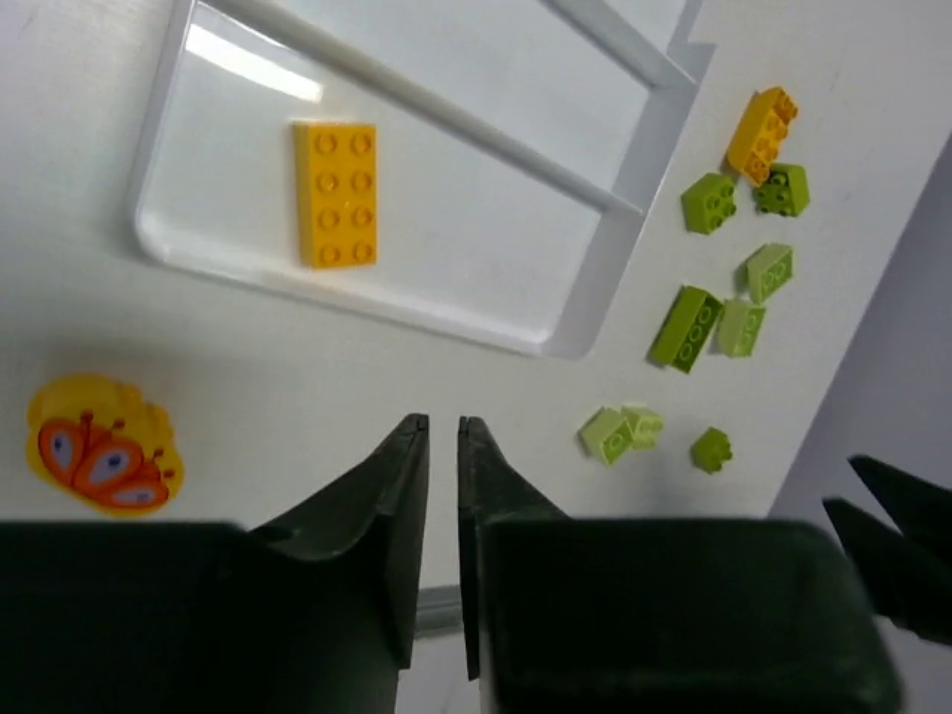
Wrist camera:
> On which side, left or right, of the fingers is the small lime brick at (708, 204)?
right
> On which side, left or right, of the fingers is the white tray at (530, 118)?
right
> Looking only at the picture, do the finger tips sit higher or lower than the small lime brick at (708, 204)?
lower
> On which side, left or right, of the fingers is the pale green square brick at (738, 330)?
right
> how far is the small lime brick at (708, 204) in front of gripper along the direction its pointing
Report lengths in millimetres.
268 millimetres
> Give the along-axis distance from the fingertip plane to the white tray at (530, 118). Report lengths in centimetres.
22.9 centimetres
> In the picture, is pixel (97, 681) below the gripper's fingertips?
yes
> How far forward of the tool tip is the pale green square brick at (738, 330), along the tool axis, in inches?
10.0 inches
